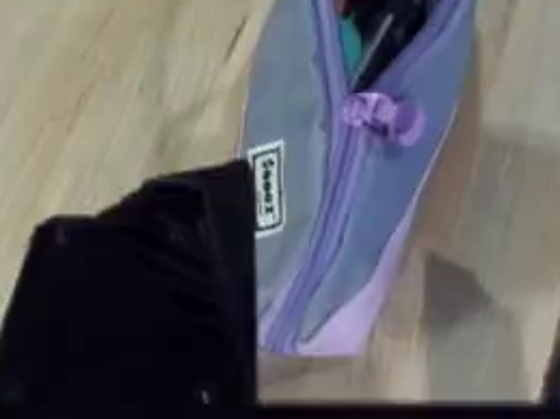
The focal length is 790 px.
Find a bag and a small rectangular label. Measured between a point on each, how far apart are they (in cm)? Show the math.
Bag: at (340, 147), depth ≈ 30.1 cm
Small rectangular label: at (273, 212), depth ≈ 32.7 cm
Gap in the image plane ≈ 3.7 cm
Depth gap = 32.7 - 30.1 = 2.6 cm
Total distance = sqrt(gap in the image plane^2 + depth gap^2) = sqrt(3.7^2 + 2.6^2) = 4.5 cm
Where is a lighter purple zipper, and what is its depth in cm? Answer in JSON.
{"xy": [284, 335], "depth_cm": 32.7}
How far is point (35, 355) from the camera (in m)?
0.111
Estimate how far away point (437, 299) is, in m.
0.372
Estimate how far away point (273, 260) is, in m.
0.320
